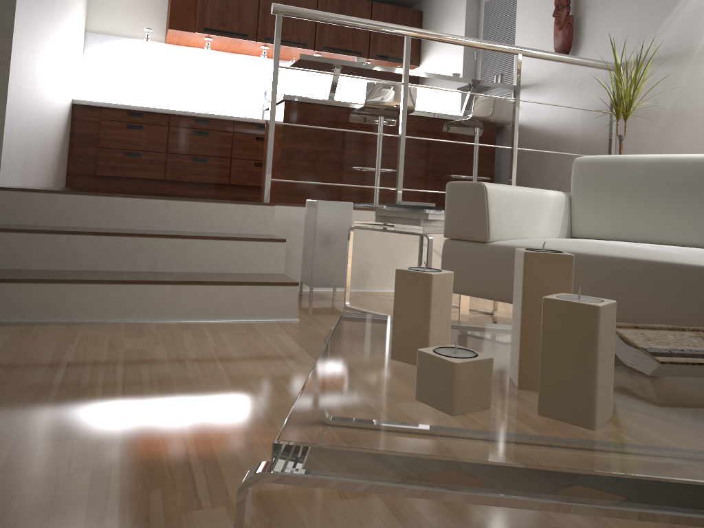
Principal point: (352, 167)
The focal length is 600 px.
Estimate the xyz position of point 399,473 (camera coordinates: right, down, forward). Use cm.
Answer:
(4, 29, 57)

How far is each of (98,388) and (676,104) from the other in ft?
11.1

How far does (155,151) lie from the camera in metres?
5.75

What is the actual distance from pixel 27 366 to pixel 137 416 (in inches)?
19.6

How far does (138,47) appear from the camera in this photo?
6325 millimetres

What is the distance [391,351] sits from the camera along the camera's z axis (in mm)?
910

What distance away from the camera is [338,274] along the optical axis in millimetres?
2895

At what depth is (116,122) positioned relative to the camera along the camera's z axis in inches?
222

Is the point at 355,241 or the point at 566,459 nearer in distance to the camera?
the point at 566,459

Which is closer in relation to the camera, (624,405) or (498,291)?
(624,405)

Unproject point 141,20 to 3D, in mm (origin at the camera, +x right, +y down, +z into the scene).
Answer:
(-2219, -1557, 6360)

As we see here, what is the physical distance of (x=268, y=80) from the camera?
6799 millimetres

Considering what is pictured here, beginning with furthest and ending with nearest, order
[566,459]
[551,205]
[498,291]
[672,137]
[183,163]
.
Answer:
1. [183,163]
2. [672,137]
3. [551,205]
4. [498,291]
5. [566,459]

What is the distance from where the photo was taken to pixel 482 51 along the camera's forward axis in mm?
5824

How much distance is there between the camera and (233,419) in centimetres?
130

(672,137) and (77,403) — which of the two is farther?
(672,137)

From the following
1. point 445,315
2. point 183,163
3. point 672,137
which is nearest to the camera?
point 445,315

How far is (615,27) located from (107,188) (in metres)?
4.49

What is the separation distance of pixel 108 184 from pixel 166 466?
16.3ft

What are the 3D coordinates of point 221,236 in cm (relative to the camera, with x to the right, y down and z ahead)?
(-55, 29, 253)

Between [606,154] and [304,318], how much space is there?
8.39ft

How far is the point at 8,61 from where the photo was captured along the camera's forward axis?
8.91 ft

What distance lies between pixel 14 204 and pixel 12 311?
0.61 metres
